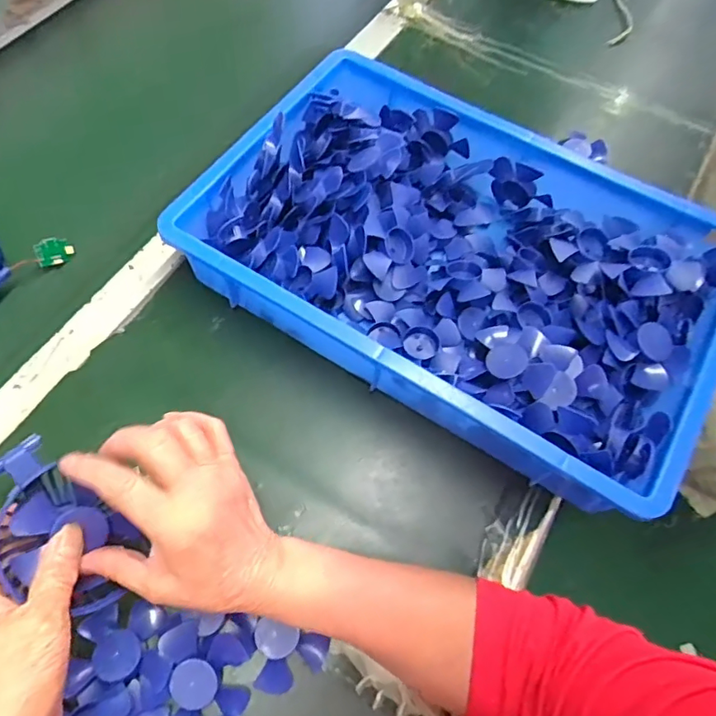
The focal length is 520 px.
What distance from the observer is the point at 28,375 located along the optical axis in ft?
1.404

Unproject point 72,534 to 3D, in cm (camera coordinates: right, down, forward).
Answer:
(-16.6, 10.3, 29.0)

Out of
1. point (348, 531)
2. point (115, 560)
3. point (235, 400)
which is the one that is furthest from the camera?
point (235, 400)

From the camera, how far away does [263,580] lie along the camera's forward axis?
30.2 centimetres

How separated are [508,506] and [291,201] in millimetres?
320

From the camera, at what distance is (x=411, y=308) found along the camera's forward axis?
47.1cm

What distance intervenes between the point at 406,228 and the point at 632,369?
22.2 centimetres

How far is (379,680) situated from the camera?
353 mm

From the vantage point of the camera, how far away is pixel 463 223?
532mm

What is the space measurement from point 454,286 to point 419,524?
0.207 metres

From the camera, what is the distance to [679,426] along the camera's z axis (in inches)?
14.36

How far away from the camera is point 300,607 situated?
1.009ft

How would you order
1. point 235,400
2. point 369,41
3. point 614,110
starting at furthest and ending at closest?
1. point 369,41
2. point 614,110
3. point 235,400

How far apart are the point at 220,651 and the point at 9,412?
0.256m

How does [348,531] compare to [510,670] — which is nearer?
[510,670]

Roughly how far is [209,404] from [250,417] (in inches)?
1.50

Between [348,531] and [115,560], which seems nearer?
[115,560]

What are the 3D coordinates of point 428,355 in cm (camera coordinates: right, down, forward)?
(6.0, -0.1, 44.9)

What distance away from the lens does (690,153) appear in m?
0.631

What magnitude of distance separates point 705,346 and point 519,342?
0.452ft

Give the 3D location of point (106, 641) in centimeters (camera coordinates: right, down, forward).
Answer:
(-17.1, 19.3, 33.5)

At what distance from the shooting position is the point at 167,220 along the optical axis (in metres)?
0.431

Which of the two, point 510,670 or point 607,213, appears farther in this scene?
point 607,213
